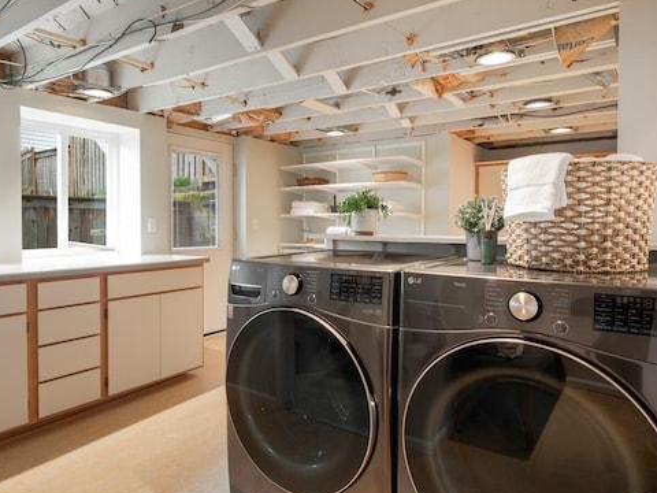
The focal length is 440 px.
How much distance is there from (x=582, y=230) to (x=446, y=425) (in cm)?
62

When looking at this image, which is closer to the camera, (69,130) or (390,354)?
(390,354)

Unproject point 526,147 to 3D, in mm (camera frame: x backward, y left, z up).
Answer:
(-5474, -2411, 1217)

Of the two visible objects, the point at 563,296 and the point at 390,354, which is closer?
the point at 563,296

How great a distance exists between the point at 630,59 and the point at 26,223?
3.77m

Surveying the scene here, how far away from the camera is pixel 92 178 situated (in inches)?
146

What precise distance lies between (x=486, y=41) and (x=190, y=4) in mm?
1483

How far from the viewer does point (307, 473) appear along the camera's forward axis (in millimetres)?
1458

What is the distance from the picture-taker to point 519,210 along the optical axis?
118cm

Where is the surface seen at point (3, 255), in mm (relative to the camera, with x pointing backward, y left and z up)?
(-2884, 2151, -57)

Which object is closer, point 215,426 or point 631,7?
point 631,7

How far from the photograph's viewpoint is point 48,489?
1.96m

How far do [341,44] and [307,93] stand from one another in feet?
2.67

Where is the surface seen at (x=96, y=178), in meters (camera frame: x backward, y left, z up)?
(-3.74, 1.99, 0.58)

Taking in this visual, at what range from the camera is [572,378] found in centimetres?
101

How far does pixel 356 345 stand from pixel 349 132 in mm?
3558

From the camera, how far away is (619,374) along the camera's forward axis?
962 mm

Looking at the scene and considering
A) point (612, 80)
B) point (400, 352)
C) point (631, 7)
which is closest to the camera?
point (400, 352)

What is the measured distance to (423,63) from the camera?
2666 mm

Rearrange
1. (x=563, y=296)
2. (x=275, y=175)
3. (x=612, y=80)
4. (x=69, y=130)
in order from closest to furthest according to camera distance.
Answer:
(x=563, y=296)
(x=612, y=80)
(x=69, y=130)
(x=275, y=175)

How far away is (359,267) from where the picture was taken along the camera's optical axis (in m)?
1.39

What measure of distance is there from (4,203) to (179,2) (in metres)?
1.89

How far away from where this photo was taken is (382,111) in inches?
154
